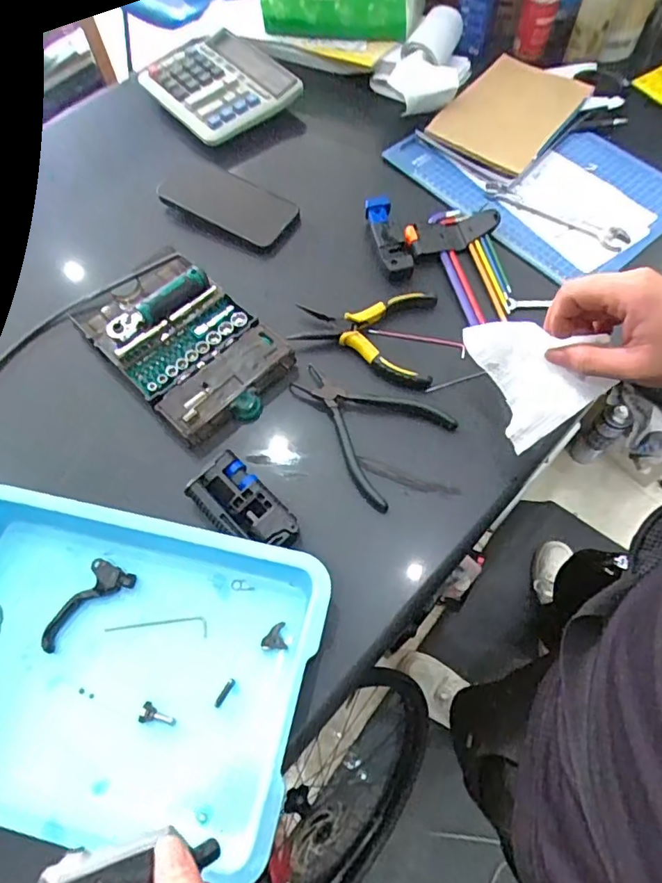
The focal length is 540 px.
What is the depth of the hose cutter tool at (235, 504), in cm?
47.7
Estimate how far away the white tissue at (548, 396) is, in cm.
45.1
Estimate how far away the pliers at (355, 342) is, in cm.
55.4
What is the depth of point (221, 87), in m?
0.703
